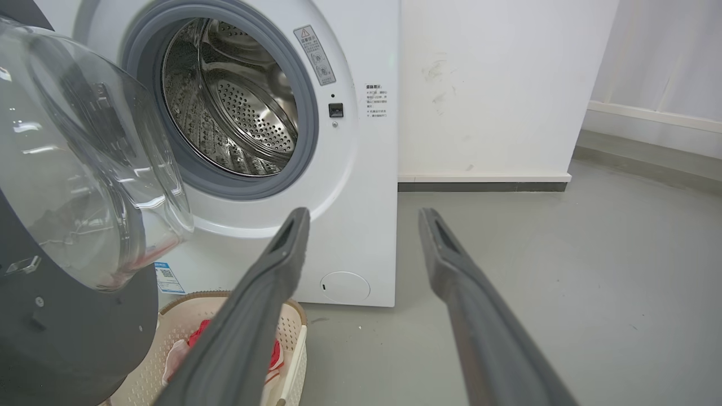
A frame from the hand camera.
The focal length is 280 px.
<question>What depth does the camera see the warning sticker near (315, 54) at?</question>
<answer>0.40 metres</answer>
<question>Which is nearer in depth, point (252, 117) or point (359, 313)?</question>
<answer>point (359, 313)</answer>
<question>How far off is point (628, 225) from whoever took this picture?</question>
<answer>0.90 metres</answer>
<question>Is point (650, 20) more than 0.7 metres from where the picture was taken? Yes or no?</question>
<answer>yes</answer>
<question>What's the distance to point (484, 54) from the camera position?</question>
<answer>0.89 metres</answer>
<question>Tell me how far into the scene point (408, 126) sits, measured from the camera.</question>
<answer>1.03 metres</answer>
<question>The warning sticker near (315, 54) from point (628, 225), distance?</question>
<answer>1.12 metres</answer>
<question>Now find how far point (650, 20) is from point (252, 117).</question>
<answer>1.63 metres</answer>
